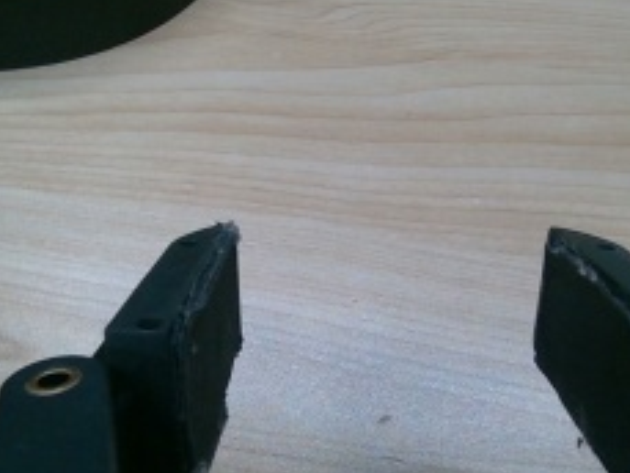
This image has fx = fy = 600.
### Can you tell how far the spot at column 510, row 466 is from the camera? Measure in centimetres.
12.7 centimetres

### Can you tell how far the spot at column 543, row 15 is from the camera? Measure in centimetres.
23.3 centimetres

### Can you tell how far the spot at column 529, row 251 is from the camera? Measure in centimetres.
16.2 centimetres

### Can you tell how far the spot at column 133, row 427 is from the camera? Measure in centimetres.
7.3 centimetres

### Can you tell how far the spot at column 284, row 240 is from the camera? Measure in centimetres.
16.4 centimetres

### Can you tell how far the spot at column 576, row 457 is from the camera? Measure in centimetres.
12.8 centimetres

